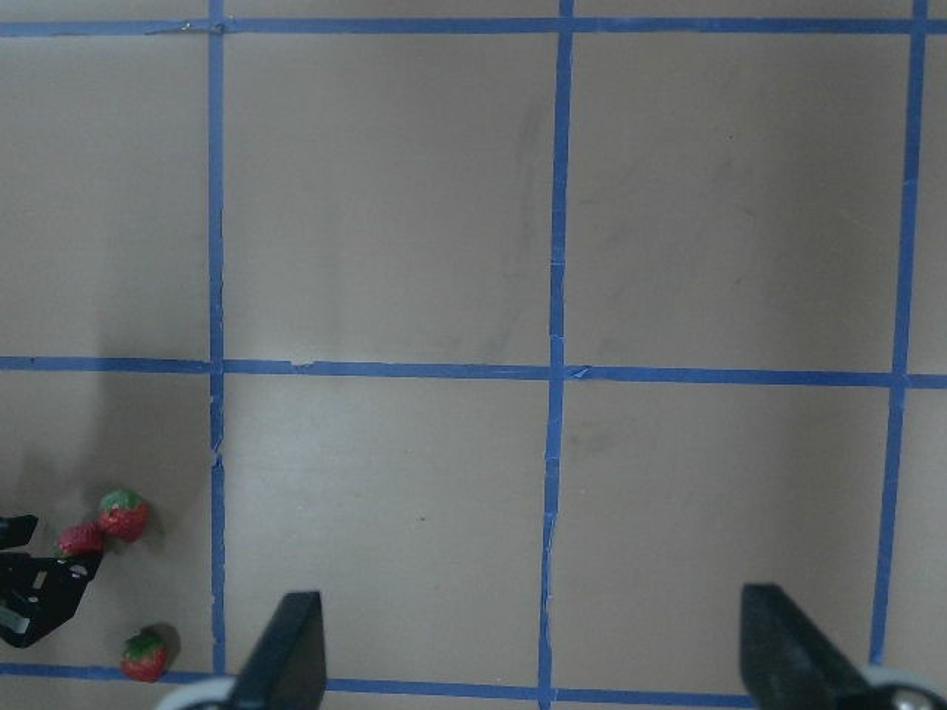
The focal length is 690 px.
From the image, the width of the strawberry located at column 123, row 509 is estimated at 33 millimeters.
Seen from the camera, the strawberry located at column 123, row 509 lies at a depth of 478 millimeters.
